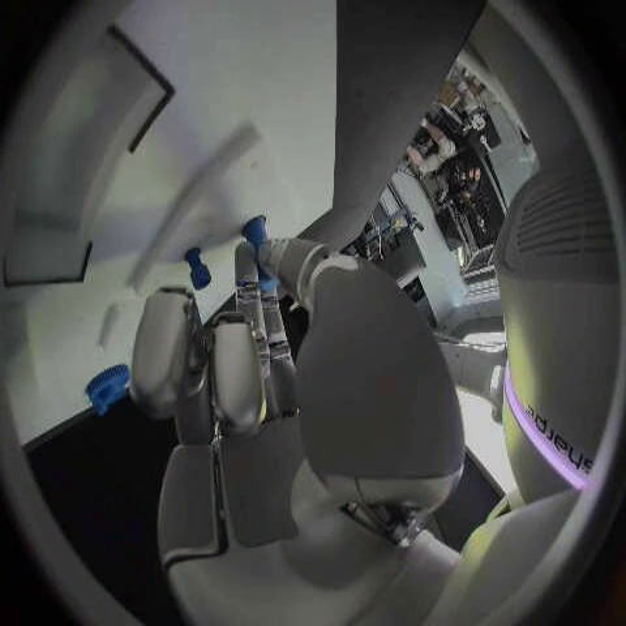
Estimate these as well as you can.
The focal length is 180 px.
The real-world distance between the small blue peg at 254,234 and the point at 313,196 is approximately 78 mm.
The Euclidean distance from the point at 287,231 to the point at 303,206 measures 31 mm.
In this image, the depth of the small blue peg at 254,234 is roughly 119 mm.
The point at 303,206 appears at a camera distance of 166 mm.
